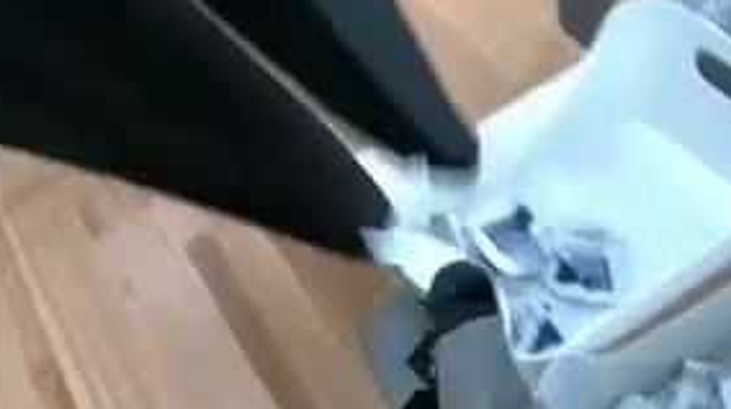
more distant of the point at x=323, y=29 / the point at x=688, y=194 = The point at x=688, y=194
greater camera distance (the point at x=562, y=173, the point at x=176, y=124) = The point at x=562, y=173
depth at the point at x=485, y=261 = 42.4 cm
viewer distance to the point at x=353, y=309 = 43.4 cm
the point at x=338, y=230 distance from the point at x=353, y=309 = 33.2 cm
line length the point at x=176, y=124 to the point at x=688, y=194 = 39.0 cm
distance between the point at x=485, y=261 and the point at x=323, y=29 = 34.4 cm
